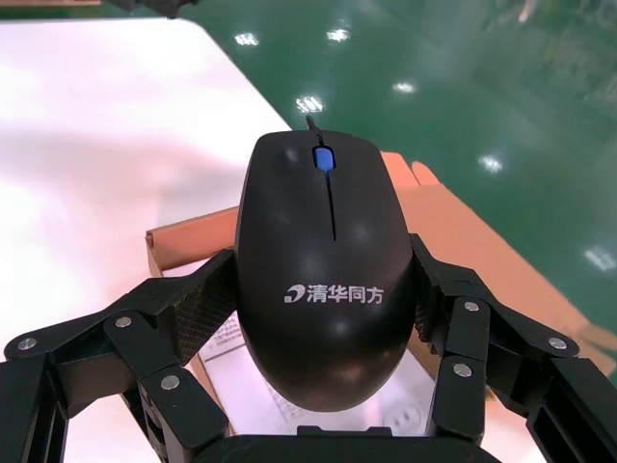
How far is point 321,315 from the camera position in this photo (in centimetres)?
11.6

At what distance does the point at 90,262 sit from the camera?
1.149 feet

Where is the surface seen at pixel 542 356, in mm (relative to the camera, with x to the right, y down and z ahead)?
(55, 30, 100)

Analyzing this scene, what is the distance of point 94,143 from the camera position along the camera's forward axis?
1.486 feet

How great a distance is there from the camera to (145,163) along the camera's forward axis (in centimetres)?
45.1

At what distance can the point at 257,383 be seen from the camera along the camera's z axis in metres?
0.314

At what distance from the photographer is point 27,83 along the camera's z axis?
0.493 m

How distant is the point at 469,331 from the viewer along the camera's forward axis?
102 mm

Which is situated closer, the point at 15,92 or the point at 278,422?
the point at 278,422

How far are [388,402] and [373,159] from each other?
0.229 meters

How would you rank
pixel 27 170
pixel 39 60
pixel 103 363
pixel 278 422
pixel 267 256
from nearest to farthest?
pixel 103 363 < pixel 267 256 < pixel 278 422 < pixel 27 170 < pixel 39 60

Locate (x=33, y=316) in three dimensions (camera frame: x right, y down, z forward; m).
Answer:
(-0.205, 0.064, 0.307)

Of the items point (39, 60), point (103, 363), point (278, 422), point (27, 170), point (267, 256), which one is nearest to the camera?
point (103, 363)

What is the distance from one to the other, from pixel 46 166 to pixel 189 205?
14.6 centimetres

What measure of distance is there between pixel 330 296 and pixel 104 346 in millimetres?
59

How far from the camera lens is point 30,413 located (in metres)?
0.076

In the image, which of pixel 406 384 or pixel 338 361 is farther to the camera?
pixel 406 384

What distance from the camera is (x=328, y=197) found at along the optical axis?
0.448 ft

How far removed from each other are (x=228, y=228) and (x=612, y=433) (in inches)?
12.57

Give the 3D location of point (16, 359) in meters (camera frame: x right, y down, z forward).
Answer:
(-0.063, 0.028, 0.089)

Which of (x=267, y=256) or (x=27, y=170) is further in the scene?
(x=27, y=170)

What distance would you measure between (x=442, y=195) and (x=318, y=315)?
1.396 feet

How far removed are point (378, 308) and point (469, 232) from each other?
15.06 inches
